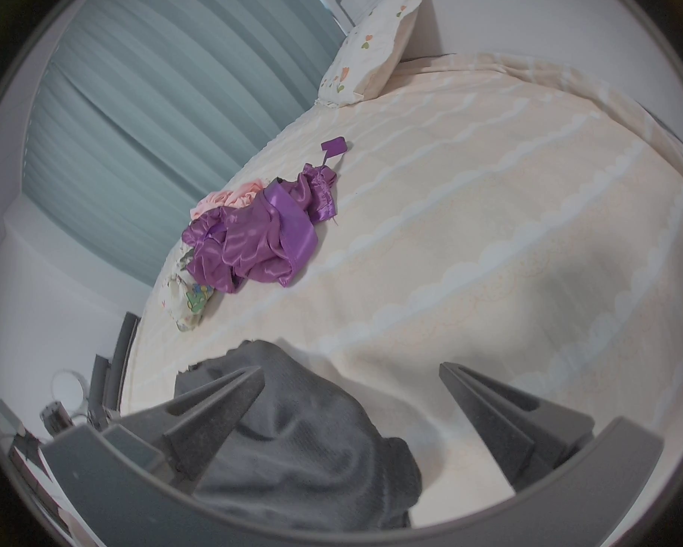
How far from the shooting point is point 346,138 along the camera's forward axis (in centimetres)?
32.8

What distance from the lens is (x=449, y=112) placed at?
209mm

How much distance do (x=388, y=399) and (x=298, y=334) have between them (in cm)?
9.6

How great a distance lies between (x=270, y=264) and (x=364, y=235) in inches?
4.36

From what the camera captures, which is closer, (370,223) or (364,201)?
(370,223)

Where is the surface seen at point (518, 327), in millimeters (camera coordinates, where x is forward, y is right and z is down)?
(83, 100, 31)

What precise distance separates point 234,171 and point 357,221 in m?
1.570

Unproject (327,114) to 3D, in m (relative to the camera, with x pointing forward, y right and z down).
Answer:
(0.498, -0.047, -0.492)

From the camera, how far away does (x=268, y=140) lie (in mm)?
1179

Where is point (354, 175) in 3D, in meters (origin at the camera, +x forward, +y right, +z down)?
(0.245, 0.018, -0.133)

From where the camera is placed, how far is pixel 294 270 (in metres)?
0.194

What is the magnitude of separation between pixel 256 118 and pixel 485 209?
5.012ft

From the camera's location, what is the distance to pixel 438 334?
0.109 m

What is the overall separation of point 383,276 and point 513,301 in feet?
0.301

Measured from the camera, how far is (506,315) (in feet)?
0.295

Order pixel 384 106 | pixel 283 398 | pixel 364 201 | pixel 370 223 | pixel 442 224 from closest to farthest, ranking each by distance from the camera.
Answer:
pixel 283 398 < pixel 442 224 < pixel 370 223 < pixel 364 201 < pixel 384 106

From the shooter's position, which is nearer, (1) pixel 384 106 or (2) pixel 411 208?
(2) pixel 411 208

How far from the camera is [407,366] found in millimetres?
110

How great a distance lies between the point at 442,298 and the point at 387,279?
44 millimetres

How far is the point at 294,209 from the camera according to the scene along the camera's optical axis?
22.3 centimetres

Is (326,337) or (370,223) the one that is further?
(370,223)

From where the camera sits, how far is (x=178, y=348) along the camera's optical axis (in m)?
0.326

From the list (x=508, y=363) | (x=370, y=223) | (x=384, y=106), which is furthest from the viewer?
(x=384, y=106)
